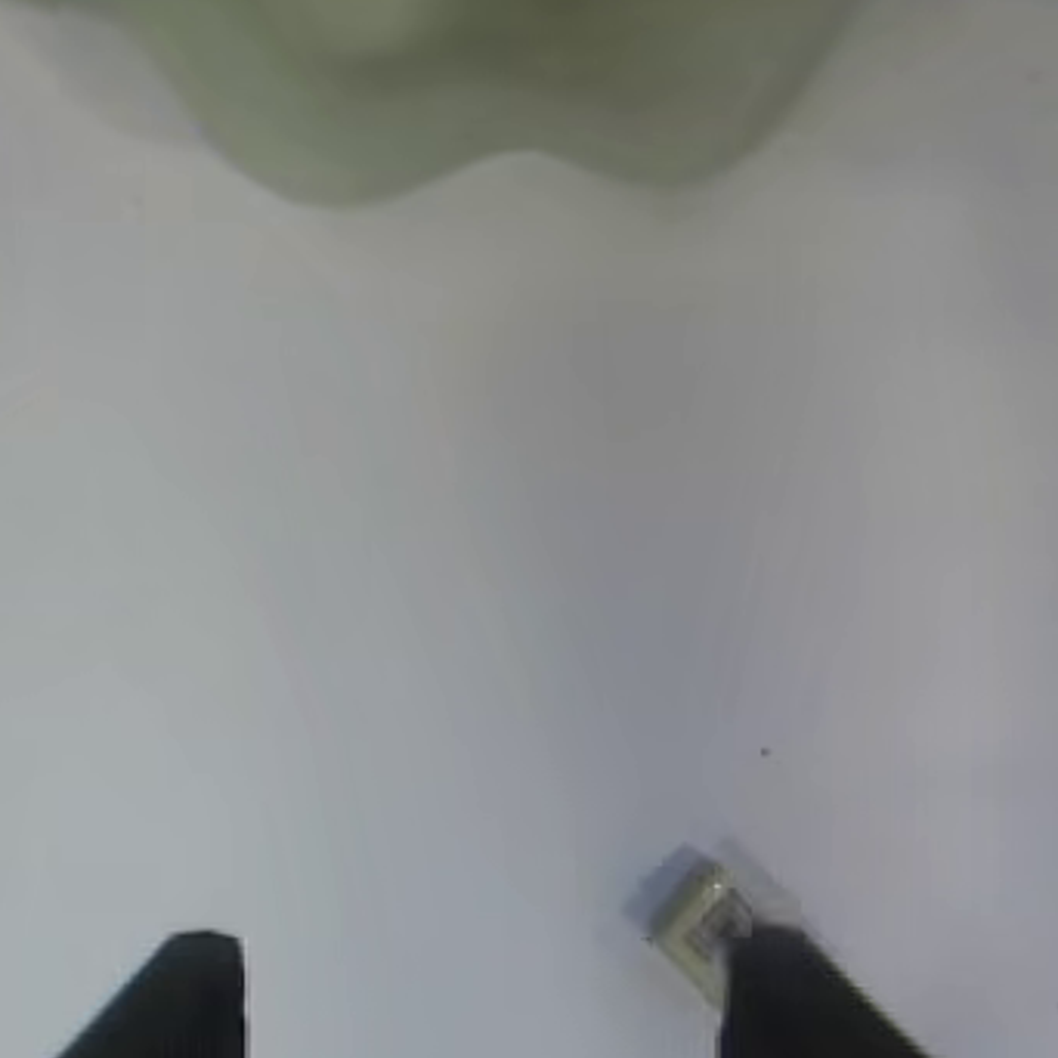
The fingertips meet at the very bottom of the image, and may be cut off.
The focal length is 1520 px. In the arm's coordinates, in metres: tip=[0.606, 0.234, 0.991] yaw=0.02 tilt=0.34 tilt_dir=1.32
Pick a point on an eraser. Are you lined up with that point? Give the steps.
Eraser: pixel (688, 917)
Spot straight below the gripper: (378, 743)
Error right in the picture ≈ 0.067 m
Error up in the picture ≈ -0.036 m
Picture right, in the arm's axes = (cos(yaw), sin(yaw)) = (cos(0.02), sin(0.02)) = (1.000, 0.020)
Picture up, in the arm's axes = (-sin(yaw), cos(yaw)) = (-0.020, 1.000)
Move = error right × picture right + error up × picture up = 0.067 × (1.000, 0.020) + (-0.036) × (-0.020, 1.000) = (0.068, -0.035) m
Target = tip + move = (0.606, 0.234) + (0.068, -0.035) = (0.674, 0.199) m
Length of the move = √(0.068² + (-0.035)²) = 0.076 m
Lined up (within 0.02 m)? 0.076 ≥ 0.02, so no
